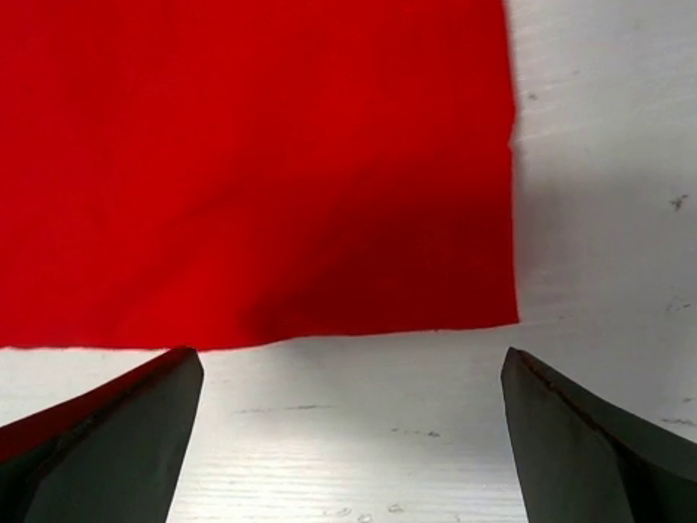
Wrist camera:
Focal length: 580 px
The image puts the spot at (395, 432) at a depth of 184 millimetres.
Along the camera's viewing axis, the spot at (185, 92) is 147 millimetres out.
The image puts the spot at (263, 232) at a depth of 160 millimetres.
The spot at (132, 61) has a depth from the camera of 147 millimetres.
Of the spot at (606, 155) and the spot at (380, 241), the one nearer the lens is the spot at (606, 155).
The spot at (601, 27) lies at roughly 115 millimetres from the camera.
